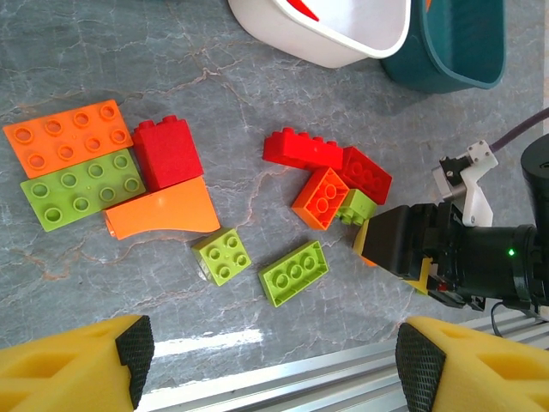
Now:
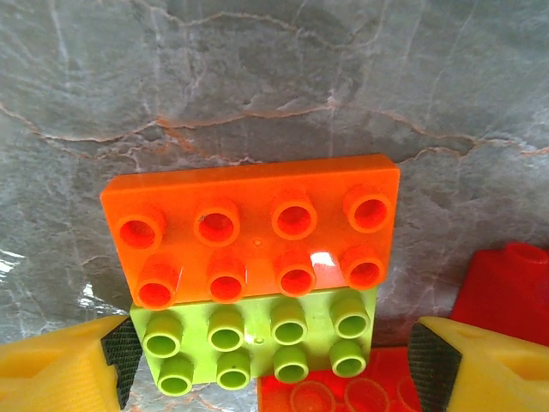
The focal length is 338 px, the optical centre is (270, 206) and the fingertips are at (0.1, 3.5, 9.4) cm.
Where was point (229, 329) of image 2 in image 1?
[69, 174]
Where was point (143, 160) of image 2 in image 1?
[15, 121]
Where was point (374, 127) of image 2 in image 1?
[103, 94]
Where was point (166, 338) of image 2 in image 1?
[42, 186]
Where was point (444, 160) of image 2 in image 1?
[135, 101]
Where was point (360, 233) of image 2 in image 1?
[108, 119]
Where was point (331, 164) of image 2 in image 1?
[90, 105]
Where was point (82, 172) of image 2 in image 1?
out of view
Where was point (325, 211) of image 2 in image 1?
[92, 114]
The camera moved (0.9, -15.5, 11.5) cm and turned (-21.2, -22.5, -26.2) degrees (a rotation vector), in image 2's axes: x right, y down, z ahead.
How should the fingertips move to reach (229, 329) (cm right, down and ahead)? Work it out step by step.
Match in image 1: (69, 174)
Lens distortion: small
Without the rotation = (69, 174) rotated by (21.2, 22.5, 26.2) degrees = (265, -8)
Shift in y = -8 - 329 = -337 px
Pixels from centre = -8 - 206 = -214 px
Depth = (focal length · move down - pixels from centre · move ahead) / shift = (338 · (-15.5) - (-214) · 11.5) / (-337) = (-5239 - (-2461)) / (-337) = -2778 / (-337) = 8.2 cm
Right of the camera = (x - centre x) · depth / focal length = (229 - 270) · 8.2 / 338 = -1.0 cm
Down from the camera = (y - centre y) · depth / focal length = (329 - 206) · 8.2 / 338 = 3.0 cm
Offset = (right, down, depth) - fingertips = (-1.0, 3.0, 8.2) - (0.1, 3.5, 9.4) = (-1.1, -0.5, -1.2) cm
If I closed now, would that point be between the fingertips? yes
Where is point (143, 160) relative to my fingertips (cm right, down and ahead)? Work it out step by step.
Match in image 1: (15, 121)
Lens distortion: small
Without the rotation = (15, 121) rotated by (21.2, 22.5, 26.2) degrees = (237, -86)
Shift in y = -86 - 160 = -246 px
Pixels from centre = -86 - 206 = -292 px
Depth = (focal length · move down - pixels from centre · move ahead) / shift = (338 · (-15.5) - (-292) · 11.5) / (-246) = (-5239 - (-3358)) / (-246) = -1881 / (-246) = 7.6 cm
Right of the camera = (x - centre x) · depth / focal length = (143 - 270) · 7.6 / 338 = -2.9 cm
Down from the camera = (y - centre y) · depth / focal length = (160 - 206) · 7.6 / 338 = -1.0 cm
Offset = (right, down, depth) - fingertips = (-2.9, -1.0, 7.6) - (0.1, 3.5, 9.4) = (-3.0, -4.5, -1.8) cm
If I closed now, would that point be between the fingertips? no
